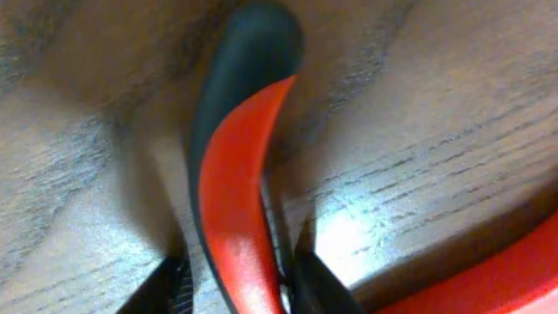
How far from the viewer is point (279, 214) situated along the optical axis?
90 mm

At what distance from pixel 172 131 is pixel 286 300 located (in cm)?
4.2

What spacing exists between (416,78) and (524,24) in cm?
1.8

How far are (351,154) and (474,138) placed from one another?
0.071 ft

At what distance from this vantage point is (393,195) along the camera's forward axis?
0.293 feet

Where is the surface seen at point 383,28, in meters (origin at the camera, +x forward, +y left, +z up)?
(0.072, -0.016, 0.020)

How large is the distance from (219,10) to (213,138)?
20 mm

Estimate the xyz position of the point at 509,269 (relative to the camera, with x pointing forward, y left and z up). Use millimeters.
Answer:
(91, -43, -21)

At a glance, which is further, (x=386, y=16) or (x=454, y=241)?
(x=454, y=241)

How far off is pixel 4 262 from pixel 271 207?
56 mm

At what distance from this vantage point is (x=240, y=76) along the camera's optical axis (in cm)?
6.9

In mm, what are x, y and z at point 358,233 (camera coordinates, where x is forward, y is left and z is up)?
(94, -15, -15)

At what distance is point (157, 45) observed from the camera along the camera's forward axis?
0.070 metres

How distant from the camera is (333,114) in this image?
0.079 m

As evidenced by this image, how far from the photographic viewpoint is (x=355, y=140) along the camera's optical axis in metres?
0.082

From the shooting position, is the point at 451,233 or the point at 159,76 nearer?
the point at 159,76

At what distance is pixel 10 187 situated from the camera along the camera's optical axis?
0.268 feet

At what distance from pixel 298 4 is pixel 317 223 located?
0.043 m

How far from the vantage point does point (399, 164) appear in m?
0.086

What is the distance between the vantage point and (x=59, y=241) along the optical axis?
89 millimetres
